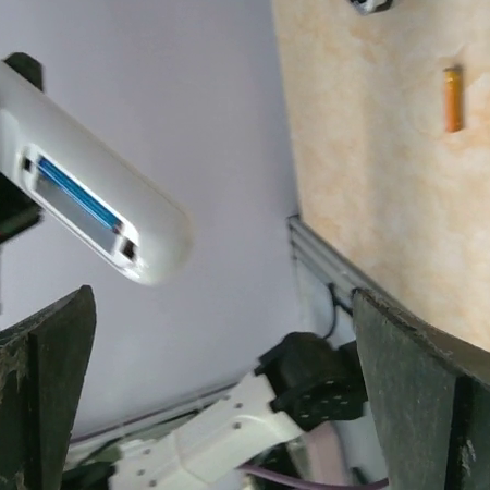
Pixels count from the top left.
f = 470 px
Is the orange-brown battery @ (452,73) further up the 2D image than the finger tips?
Yes.
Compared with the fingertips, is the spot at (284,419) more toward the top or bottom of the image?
The spot at (284,419) is nearer the bottom of the image than the fingertips.
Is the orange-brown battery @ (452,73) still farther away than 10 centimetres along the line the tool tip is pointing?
Yes
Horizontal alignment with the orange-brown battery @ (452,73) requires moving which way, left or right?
Confirmed: right.
